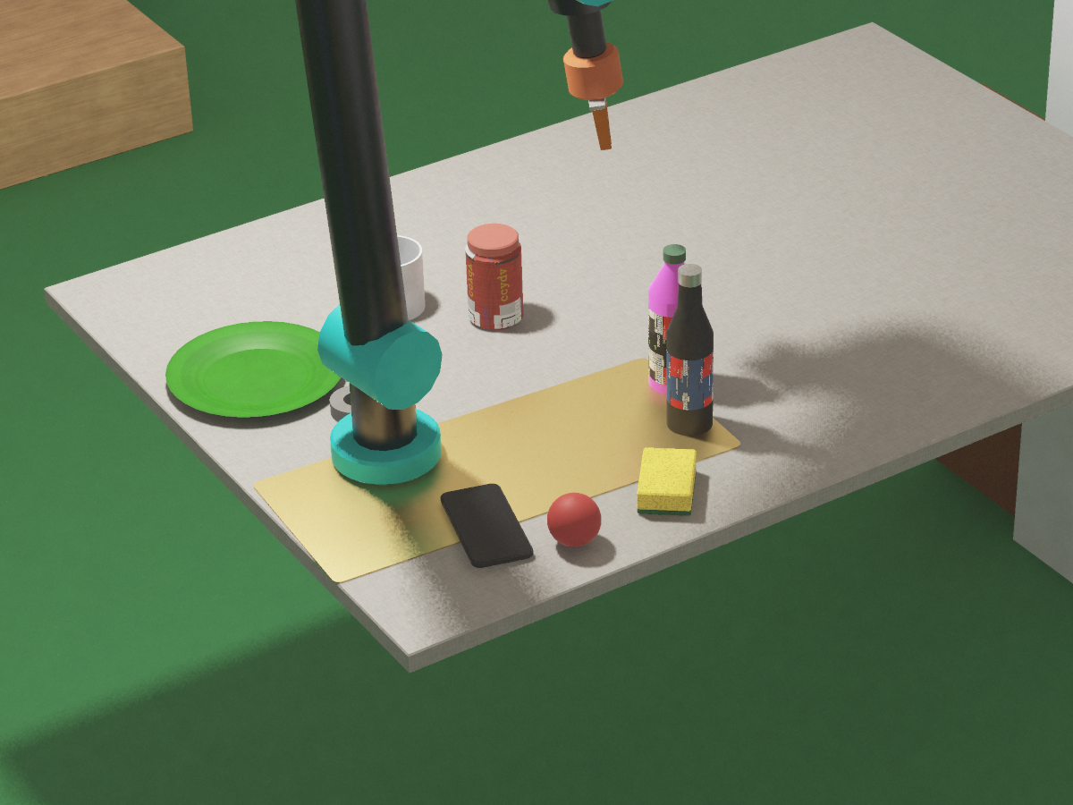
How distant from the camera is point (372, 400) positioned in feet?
11.989

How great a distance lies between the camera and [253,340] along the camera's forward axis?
3979 millimetres

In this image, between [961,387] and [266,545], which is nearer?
[961,387]

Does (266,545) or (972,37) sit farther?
(972,37)

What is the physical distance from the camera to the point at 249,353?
3960 mm

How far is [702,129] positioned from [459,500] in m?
1.054

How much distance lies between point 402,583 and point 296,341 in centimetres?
56.8

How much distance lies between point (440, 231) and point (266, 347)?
0.390m

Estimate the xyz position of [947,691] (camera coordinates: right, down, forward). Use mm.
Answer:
(667, 470, 4741)

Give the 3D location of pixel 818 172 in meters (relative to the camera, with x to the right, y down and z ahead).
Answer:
(0.421, -0.343, 4.354)

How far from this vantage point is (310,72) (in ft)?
11.151

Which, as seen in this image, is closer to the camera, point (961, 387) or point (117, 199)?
point (961, 387)

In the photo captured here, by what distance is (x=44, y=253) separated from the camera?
236.89 inches

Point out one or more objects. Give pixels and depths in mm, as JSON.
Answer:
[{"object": "bottle", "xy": [689, 359], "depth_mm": 3703}, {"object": "jar", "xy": [494, 276], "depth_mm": 3948}]

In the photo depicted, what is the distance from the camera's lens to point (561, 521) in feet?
11.593

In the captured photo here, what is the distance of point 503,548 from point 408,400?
23.5 centimetres

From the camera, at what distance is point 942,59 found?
6.652 m

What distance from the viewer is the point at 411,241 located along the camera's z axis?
13.244ft
